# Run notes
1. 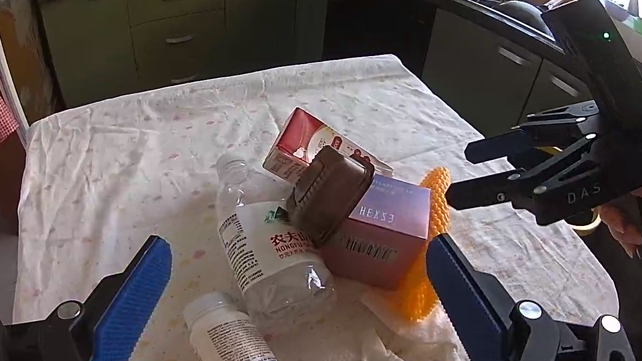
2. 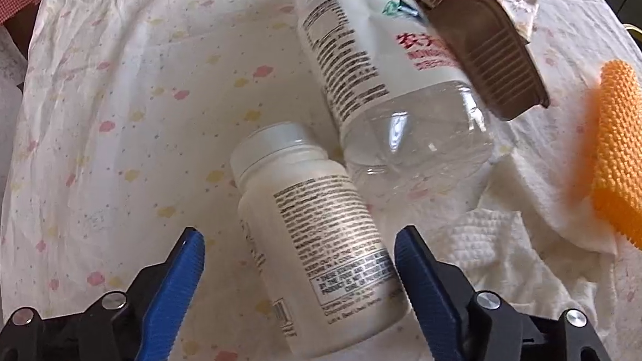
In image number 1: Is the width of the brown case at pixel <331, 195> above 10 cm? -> No
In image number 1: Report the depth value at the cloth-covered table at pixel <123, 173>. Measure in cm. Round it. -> 34 cm
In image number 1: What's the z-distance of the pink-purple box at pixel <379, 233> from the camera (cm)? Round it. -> 22 cm
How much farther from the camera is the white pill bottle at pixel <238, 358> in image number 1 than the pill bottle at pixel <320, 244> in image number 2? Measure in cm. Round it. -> 7 cm
